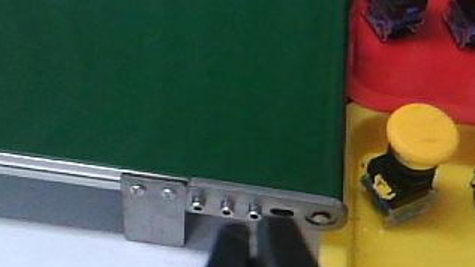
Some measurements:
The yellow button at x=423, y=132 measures 3.6 cm across.
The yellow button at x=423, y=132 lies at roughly 38.3 cm from the camera.
